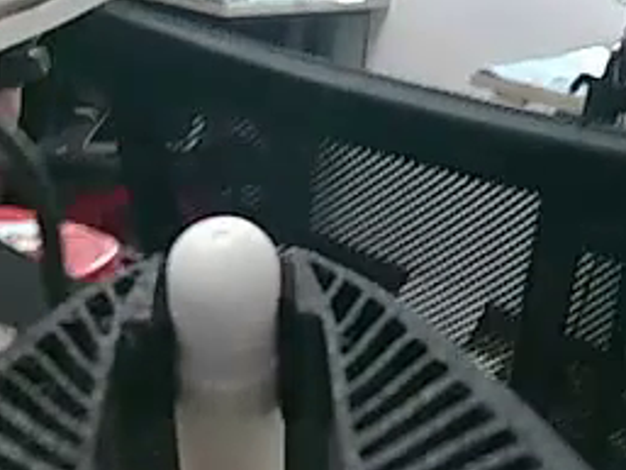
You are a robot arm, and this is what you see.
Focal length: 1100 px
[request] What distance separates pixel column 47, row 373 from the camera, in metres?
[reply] 0.109 metres
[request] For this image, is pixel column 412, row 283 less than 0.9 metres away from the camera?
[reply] Yes
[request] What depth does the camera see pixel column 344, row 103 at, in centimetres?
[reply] 53.2 centimetres
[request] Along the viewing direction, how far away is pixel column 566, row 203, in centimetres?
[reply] 50.0 centimetres
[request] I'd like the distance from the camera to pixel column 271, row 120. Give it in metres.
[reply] 0.565 metres
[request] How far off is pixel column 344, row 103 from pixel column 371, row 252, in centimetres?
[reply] 8.6 centimetres
